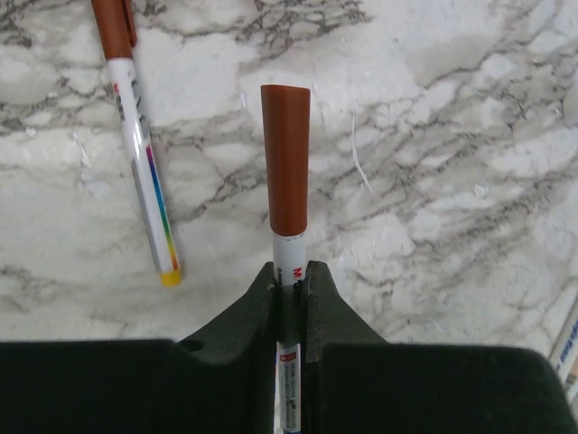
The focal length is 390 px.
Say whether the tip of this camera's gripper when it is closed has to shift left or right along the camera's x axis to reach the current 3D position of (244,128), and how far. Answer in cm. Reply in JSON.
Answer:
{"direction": "left", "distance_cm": 2.4}

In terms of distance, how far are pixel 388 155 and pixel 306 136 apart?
0.120 metres

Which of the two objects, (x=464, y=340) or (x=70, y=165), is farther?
(x=464, y=340)

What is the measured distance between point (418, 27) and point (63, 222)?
0.198m

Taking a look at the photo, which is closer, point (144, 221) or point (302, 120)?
point (302, 120)

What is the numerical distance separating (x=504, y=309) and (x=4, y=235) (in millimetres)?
276

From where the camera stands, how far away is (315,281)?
117 millimetres

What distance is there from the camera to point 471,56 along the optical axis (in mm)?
213

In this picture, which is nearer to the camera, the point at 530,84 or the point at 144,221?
the point at 144,221

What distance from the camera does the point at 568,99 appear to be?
0.233 m

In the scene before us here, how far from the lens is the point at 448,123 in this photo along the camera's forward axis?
0.215 m

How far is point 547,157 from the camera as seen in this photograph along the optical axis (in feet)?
0.773

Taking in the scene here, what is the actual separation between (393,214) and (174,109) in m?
0.124

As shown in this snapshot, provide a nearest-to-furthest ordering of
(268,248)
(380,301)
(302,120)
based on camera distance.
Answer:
(302,120)
(268,248)
(380,301)

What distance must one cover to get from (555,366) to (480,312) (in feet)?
0.252

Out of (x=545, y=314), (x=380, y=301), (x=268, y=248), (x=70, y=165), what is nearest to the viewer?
(x=70, y=165)

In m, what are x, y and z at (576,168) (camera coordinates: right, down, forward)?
(0.188, -0.032, 0.243)

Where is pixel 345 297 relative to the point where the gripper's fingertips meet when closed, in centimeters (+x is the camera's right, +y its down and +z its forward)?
(2.9, 2.4, 6.6)

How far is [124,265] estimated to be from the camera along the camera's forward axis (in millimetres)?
186

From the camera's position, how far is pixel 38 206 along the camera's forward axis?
174 millimetres

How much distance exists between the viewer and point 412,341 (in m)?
0.231

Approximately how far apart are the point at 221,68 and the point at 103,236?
0.094m

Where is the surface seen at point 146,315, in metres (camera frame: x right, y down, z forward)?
(-0.068, 0.047, 0.191)

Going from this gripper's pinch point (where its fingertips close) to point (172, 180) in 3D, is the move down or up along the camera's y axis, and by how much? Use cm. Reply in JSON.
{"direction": "up", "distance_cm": 3.7}

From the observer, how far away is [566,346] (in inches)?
10.04

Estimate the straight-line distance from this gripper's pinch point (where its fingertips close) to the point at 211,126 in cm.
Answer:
8.2

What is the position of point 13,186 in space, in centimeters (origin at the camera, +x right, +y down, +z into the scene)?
(-11.5, -1.3, 17.1)
